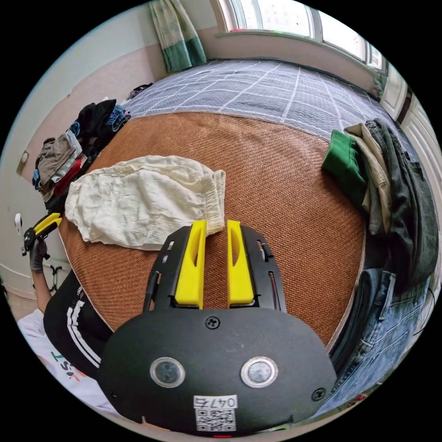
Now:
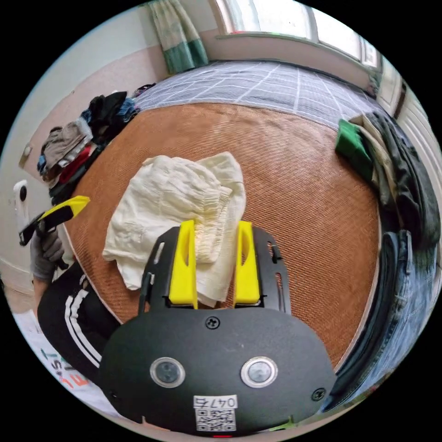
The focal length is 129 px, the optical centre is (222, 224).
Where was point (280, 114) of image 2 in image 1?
[264, 124]
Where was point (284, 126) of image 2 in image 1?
[265, 140]
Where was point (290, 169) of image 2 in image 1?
[261, 196]
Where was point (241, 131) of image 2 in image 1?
[217, 149]
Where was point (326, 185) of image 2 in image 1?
[301, 216]
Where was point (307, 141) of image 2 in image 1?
[289, 158]
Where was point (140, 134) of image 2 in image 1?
[125, 147]
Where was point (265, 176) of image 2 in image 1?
[232, 205]
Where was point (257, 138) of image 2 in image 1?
[231, 158]
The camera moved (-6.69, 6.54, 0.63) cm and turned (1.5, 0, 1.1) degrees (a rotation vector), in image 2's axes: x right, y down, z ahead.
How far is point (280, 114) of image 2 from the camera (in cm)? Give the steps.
Same point in image 1: (264, 124)
Lens distortion: too large to triangulate
Depth ≈ 29.7 cm
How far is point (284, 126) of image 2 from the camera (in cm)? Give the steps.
Same point in image 1: (265, 140)
Lens distortion: too large to triangulate
Depth ≈ 27.6 cm
